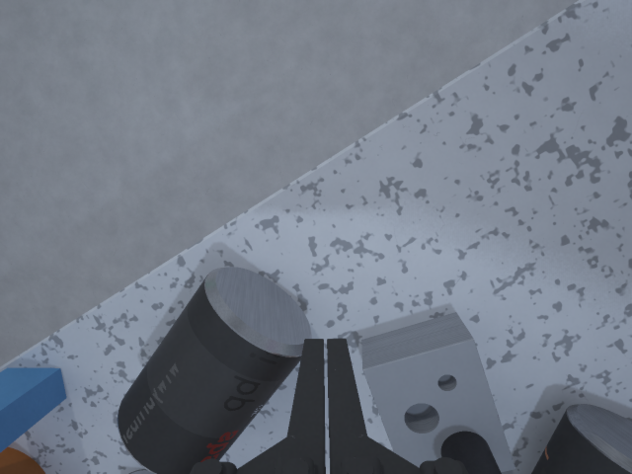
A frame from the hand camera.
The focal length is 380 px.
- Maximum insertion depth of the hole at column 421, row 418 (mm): 16
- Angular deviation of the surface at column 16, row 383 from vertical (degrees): 0
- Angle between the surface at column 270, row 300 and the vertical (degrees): 0
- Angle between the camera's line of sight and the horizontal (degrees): 77
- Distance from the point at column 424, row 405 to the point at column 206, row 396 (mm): 136
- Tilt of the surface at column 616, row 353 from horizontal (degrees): 0
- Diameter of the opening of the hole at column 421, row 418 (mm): 21
